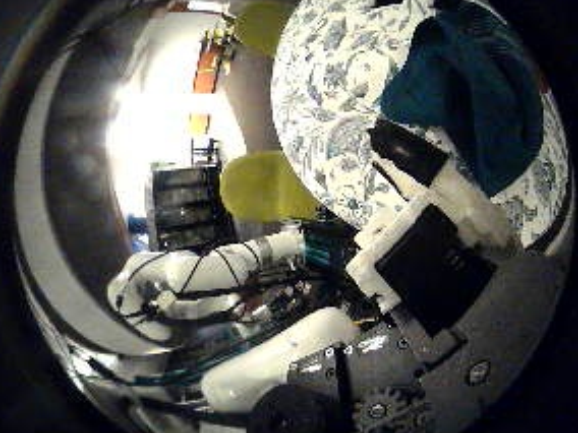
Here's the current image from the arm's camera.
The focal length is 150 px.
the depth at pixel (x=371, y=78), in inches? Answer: Roughly 8.2in.
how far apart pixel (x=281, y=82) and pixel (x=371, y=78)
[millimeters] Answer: About 329mm.
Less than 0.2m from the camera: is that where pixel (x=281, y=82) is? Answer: no
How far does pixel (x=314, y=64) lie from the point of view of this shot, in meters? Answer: The depth is 0.297m.
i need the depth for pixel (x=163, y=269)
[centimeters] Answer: Somewhere near 32.6cm.
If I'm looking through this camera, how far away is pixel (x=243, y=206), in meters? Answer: That's 1.040m.
